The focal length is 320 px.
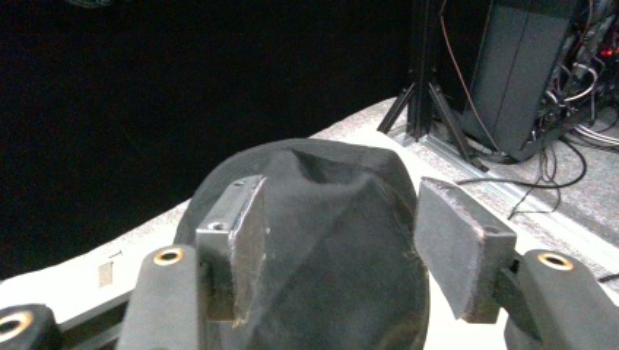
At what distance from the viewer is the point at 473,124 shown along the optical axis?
138.5 centimetres

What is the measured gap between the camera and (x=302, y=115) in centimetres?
124.5

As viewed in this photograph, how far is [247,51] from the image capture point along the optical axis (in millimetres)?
1002

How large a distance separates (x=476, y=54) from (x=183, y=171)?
1183 mm

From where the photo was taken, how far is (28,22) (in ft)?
2.310

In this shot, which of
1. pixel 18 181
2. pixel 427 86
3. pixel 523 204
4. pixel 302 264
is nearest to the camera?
pixel 302 264

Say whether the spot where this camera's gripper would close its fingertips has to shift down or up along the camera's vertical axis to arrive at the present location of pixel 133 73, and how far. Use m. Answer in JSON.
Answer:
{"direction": "up", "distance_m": 0.286}

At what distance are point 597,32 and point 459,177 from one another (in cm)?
75.9

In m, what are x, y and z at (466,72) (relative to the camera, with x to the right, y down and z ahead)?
(0.645, -0.421, 1.294)

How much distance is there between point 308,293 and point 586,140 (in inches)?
67.61

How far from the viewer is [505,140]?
1296 millimetres

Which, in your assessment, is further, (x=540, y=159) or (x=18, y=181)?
(x=540, y=159)

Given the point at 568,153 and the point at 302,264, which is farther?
the point at 568,153

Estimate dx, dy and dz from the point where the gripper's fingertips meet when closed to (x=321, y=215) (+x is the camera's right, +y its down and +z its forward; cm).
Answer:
(-0.2, 1.5, 5.7)

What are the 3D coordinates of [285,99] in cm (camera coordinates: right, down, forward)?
(-8.6, -27.4, 116.3)

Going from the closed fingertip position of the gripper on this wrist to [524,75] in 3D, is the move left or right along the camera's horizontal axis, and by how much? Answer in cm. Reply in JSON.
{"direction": "right", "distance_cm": 75.3}

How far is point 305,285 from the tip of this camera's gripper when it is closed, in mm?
70

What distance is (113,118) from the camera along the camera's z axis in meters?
0.902

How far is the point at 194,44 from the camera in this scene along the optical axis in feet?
2.997

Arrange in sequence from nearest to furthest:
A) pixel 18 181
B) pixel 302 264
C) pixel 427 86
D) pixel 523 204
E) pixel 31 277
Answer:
pixel 302 264 → pixel 18 181 → pixel 31 277 → pixel 523 204 → pixel 427 86

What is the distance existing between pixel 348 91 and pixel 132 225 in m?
0.958

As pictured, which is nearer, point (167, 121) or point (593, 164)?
point (167, 121)

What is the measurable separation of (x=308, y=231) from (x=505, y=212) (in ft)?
4.194

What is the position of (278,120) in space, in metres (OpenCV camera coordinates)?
(-0.116, -0.205, 1.196)

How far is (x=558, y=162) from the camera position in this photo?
1.316 meters

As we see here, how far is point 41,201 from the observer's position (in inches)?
35.82

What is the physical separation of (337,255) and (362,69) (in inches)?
48.21
